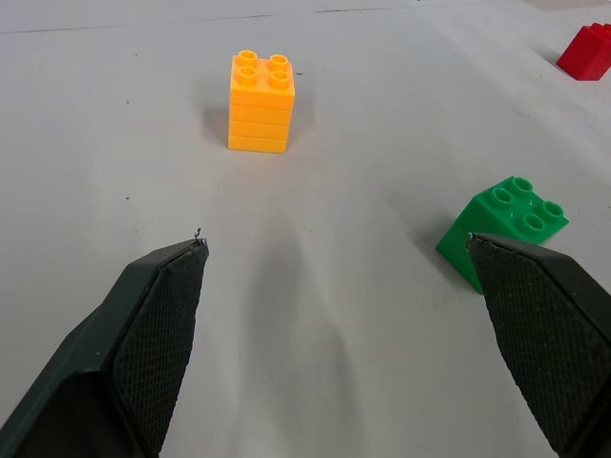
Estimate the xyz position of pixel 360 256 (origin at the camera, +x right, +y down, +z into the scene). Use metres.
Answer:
(0.027, 0.012, 0.183)

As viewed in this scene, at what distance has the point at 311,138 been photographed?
0.774 feet

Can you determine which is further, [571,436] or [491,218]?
[491,218]

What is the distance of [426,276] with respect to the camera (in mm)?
181

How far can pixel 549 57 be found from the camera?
399 mm

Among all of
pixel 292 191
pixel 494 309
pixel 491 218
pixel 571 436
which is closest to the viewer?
pixel 571 436

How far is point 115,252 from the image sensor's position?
0.161 metres

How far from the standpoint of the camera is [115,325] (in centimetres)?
6.1

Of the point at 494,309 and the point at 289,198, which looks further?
the point at 289,198

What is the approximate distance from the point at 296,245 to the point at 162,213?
0.066 meters

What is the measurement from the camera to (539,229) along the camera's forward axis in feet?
0.516

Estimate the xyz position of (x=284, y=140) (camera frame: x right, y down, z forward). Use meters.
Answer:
(-0.011, -0.050, 0.212)

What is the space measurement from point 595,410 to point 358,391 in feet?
0.301

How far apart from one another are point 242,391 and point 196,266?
0.216 feet

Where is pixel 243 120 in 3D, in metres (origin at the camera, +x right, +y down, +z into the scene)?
(-0.032, -0.058, 0.199)

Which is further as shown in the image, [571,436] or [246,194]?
[246,194]

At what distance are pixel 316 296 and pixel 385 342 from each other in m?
0.034

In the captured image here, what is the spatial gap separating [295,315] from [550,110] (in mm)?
303

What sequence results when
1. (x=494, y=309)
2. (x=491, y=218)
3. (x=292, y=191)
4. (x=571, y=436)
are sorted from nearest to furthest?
(x=571, y=436)
(x=494, y=309)
(x=491, y=218)
(x=292, y=191)

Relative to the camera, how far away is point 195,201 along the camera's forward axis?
18.7 cm

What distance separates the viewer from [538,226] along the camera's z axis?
161 millimetres

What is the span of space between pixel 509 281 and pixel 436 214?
0.432ft

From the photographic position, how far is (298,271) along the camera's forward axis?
0.171 m
